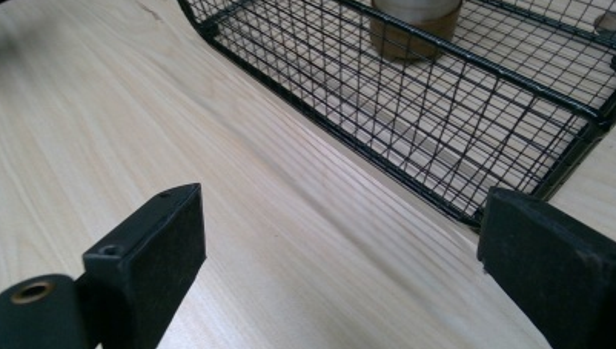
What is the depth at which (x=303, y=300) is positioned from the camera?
184mm

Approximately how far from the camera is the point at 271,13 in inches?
13.18

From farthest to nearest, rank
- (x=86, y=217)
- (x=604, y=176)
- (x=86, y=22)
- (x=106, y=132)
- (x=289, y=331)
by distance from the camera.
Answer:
(x=86, y=22)
(x=106, y=132)
(x=86, y=217)
(x=604, y=176)
(x=289, y=331)

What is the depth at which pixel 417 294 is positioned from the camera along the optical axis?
0.587 ft

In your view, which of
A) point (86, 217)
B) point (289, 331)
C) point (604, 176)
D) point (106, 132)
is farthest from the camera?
point (106, 132)

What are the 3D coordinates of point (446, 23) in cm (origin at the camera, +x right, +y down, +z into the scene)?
(10.2, -11.2, 24.6)

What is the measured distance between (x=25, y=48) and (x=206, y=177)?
0.293 m

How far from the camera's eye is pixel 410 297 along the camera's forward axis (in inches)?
7.02

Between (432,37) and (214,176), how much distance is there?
0.166 m

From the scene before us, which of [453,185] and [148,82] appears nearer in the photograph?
[453,185]

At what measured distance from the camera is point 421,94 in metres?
0.254

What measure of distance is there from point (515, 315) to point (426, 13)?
0.645 ft

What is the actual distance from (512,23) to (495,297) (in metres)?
0.237

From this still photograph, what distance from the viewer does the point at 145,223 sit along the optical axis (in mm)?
70

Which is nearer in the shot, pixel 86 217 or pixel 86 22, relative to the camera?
pixel 86 217

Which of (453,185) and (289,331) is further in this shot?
(453,185)

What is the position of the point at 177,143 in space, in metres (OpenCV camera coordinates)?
(-0.101, -0.024, 0.257)

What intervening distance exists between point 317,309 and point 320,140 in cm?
11.6

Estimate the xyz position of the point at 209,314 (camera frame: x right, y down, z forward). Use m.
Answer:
(-0.055, 0.078, 0.185)

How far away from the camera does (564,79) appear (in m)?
0.246

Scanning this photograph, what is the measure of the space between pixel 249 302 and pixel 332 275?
49 mm

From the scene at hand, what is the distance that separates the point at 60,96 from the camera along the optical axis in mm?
305

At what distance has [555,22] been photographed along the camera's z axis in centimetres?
27.6
